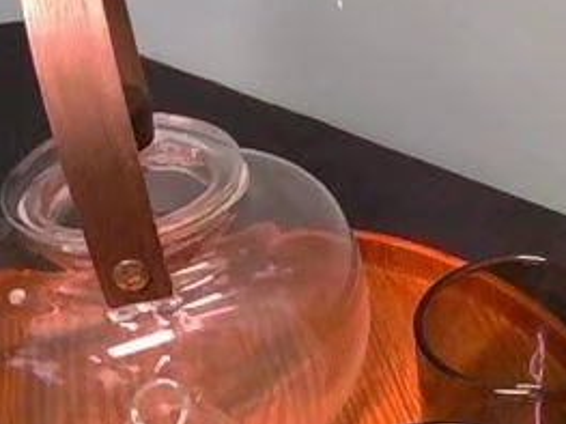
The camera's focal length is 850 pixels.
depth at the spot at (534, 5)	38.5 centimeters
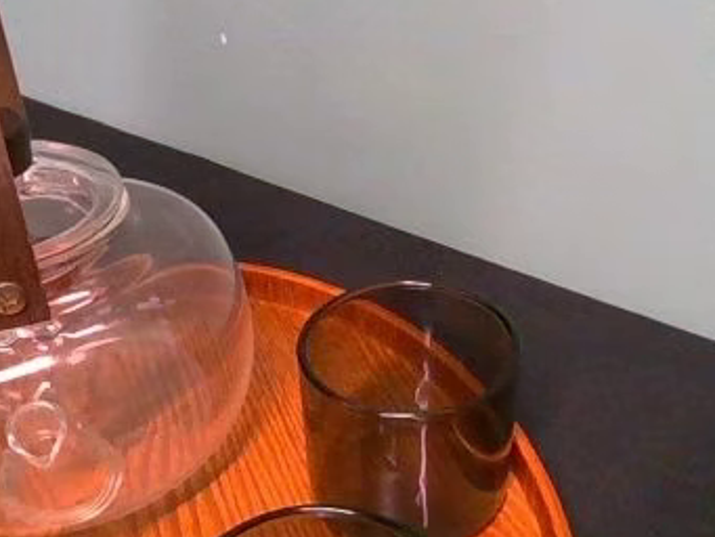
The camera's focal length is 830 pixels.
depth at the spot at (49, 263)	23.0 centimeters
